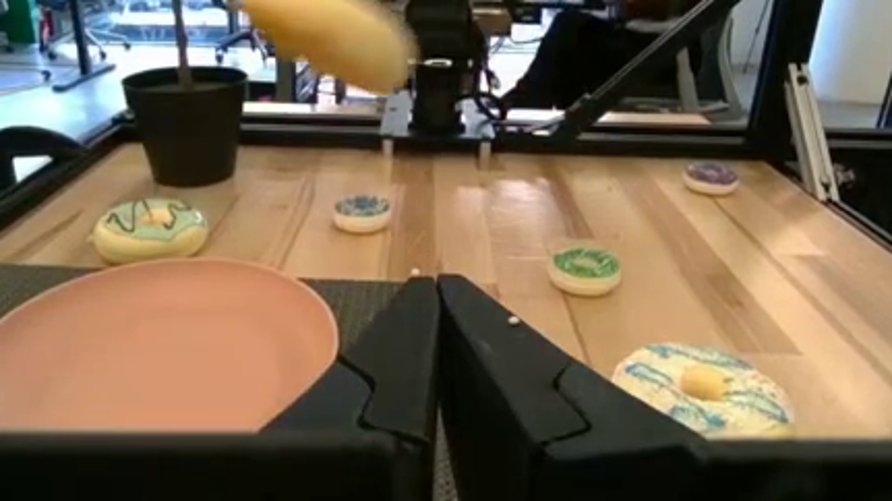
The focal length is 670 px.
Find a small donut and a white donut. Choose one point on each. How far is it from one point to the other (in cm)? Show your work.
Small donut: at (152, 228), depth ≈ 49.0 cm
White donut: at (584, 268), depth ≈ 47.0 cm
Offset in the image plane ≈ 31.1 cm
Depth offset = 49.0 − 47.0 = 2.0 cm
Straight-line distance = √(offset in the image plane² + depth offset²) = √(31.1² + 2.0²) = 31.2 cm
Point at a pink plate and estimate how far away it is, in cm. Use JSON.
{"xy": [174, 344], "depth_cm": 39.2}
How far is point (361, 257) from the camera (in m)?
0.511
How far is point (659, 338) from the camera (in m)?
0.414
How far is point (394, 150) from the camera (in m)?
0.751
